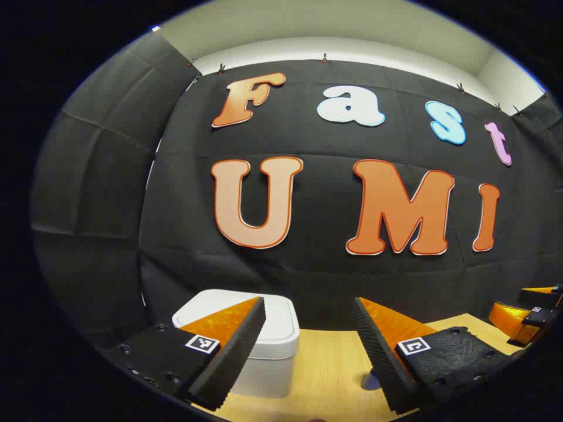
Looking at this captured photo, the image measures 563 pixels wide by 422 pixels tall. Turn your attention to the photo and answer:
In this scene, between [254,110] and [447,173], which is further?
[254,110]

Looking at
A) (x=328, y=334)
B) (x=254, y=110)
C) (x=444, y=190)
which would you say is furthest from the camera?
(x=254, y=110)

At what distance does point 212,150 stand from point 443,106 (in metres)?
1.07

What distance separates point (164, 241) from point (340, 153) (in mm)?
753

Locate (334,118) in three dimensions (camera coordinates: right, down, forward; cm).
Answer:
(18.2, -38.9, 59.5)

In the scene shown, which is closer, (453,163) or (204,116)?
(453,163)

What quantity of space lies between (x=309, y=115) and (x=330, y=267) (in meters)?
0.62

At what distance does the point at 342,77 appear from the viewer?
0.61 m

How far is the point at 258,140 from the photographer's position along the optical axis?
0.65 meters

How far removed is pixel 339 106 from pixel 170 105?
0.83 metres

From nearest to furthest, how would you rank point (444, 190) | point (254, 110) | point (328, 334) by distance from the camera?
point (444, 190) → point (328, 334) → point (254, 110)

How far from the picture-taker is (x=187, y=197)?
66.3 cm

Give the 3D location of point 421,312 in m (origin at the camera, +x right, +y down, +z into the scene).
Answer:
(0.547, 0.477, 0.494)

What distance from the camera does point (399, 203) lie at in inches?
19.86

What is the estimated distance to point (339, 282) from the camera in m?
0.55

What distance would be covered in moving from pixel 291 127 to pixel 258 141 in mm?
136

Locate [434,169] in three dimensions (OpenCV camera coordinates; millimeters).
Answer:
(543, -180, 494)

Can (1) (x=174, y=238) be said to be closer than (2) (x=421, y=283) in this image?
No

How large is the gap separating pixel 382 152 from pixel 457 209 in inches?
15.12

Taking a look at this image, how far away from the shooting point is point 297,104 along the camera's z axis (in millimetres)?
643

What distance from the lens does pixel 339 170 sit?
0.56 meters

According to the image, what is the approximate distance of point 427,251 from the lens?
0.48 metres

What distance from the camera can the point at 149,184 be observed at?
0.66m
